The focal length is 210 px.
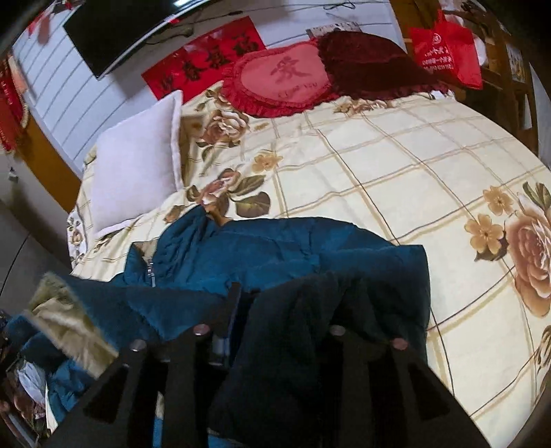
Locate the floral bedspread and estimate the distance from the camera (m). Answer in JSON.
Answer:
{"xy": [396, 166], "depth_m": 0.242}

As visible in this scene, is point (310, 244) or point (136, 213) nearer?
point (310, 244)

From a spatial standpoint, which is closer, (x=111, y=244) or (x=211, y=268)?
(x=211, y=268)

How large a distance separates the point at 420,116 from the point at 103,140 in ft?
3.075

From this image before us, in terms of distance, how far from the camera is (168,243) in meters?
0.245

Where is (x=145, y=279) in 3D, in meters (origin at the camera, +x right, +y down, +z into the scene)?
(-0.183, 0.067, 0.280)

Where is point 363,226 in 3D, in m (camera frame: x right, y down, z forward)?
(0.105, -0.009, 0.211)

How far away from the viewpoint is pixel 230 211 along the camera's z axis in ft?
1.071

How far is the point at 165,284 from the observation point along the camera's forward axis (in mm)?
238

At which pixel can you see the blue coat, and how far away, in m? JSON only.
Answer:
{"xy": [275, 248], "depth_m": 0.200}

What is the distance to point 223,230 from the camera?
24.5 cm

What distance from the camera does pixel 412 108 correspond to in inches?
12.74

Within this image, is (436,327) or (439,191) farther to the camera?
(439,191)

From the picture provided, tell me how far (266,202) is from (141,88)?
0.832 m

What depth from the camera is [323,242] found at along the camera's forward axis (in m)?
0.185

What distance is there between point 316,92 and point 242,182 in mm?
478

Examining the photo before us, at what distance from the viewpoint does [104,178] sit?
20.27 inches

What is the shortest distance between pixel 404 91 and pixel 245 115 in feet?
1.836

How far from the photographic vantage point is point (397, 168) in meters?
0.239
